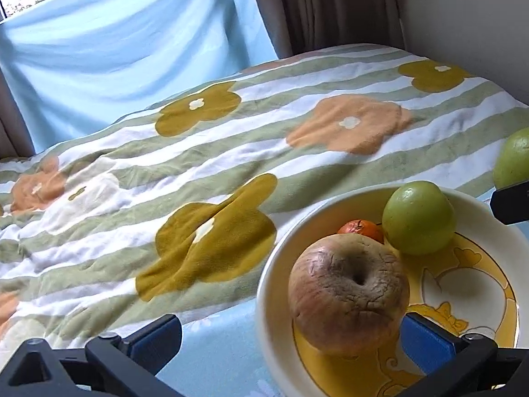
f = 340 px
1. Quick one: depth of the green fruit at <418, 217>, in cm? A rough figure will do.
About 22 centimetres from the camera.
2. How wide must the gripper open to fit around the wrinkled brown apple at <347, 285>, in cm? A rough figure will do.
About 7 centimetres.
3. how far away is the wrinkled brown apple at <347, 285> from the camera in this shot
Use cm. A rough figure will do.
I'd estimate 18 centimetres.
